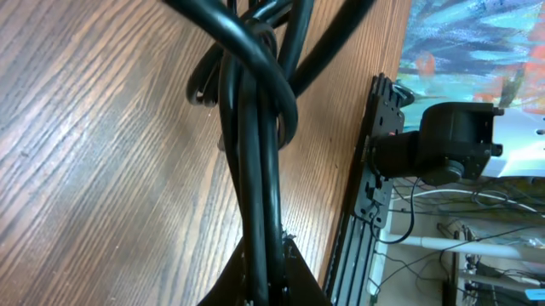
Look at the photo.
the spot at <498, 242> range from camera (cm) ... 140
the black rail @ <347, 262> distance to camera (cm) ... 37
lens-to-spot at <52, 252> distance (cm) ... 22
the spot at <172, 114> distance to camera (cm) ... 29
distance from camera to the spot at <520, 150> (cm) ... 27
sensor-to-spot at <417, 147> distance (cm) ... 33
